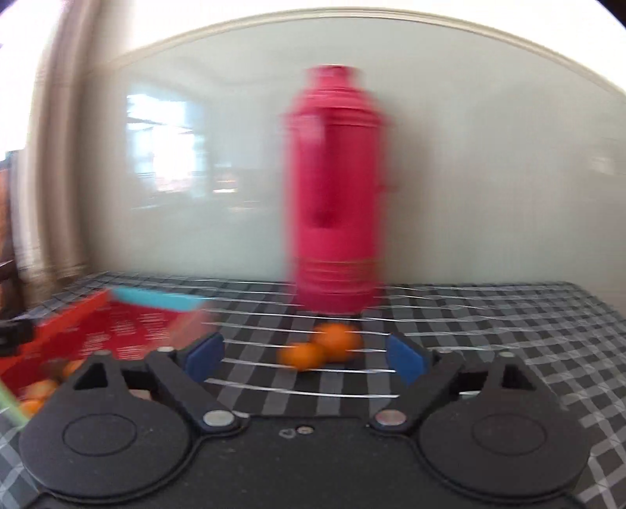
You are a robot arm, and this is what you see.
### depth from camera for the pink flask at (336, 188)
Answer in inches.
14.0 inches

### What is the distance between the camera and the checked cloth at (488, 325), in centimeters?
34.9 centimeters

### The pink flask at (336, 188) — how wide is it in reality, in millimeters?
140 millimeters

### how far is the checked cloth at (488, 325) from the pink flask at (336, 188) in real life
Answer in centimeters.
28.7 centimeters

